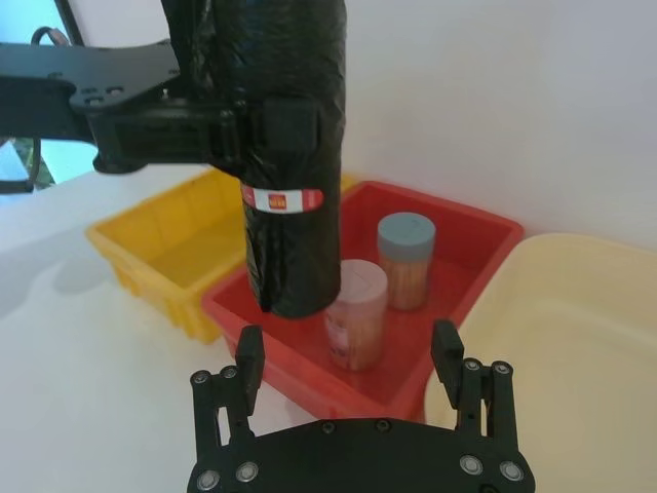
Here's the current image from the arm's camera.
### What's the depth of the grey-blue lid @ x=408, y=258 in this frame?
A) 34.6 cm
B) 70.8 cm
A

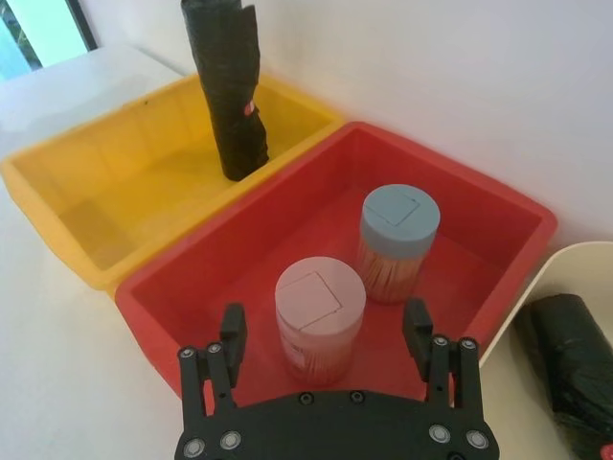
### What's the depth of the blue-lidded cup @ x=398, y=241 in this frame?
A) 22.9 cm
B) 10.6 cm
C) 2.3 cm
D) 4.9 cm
A

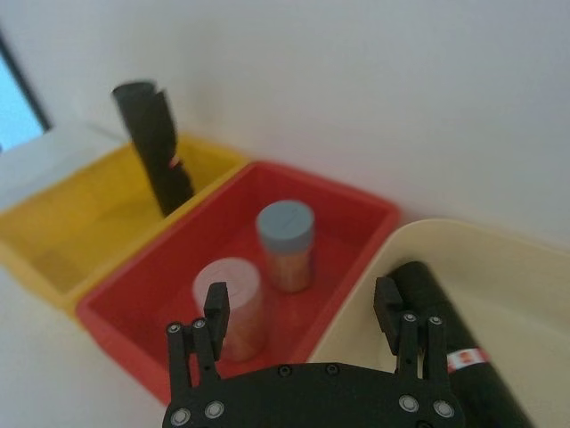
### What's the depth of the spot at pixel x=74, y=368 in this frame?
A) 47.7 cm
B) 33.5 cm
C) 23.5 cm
B

